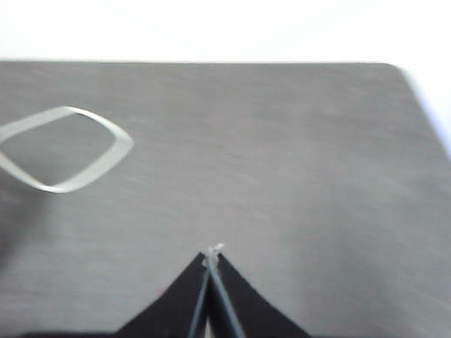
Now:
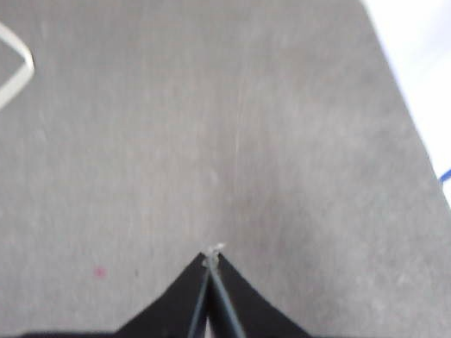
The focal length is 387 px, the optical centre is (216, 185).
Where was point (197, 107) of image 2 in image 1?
[252, 164]
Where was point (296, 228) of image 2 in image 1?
[339, 262]
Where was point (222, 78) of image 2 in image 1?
[274, 141]
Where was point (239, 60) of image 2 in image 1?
[289, 127]
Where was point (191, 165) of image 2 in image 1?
[245, 208]
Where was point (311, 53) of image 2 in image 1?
[356, 118]
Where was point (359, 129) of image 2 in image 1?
[402, 179]
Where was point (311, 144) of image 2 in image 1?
[355, 191]
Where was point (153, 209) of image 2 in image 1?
[212, 241]
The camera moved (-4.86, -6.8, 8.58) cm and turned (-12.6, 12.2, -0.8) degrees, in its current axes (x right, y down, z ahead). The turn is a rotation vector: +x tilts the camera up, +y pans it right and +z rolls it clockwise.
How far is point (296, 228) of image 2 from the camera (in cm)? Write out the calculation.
Same point in image 1: (339, 262)
Lens distortion: small
With the camera's turn undone = (339, 262) rotated by (12.6, -12.2, 0.8) degrees = (251, 175)
Shift in y = 175 - 228 = -53 px
Pixels from centre = 175 - 185 = -10 px
Depth = (focal length * move down - pixels from centre * move ahead) / shift = (387 * (-6.8) - (-10) * 8.58) / (-53) = (-2631.6 - (-85.8)) / (-53) = -2545.8 / (-53) = 48.0 cm
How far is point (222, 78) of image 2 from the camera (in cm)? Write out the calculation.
Same point in image 1: (274, 141)
Lens distortion: small
With the camera's turn undone = (274, 141) rotated by (12.6, -12.2, 0.8) degrees = (193, 52)
Shift in x = 193 - 222 = -29 px
Pixels from centre = 193 - 216 = -23 px
Depth = (focal length * move right - pixels from centre * move ahead) / shift = (387 * (-4.86) - (-23) * 8.58) / (-29) = (-1880.82 - (-197.34)) / (-29) = -1683.48 / (-29) = 58.1 cm
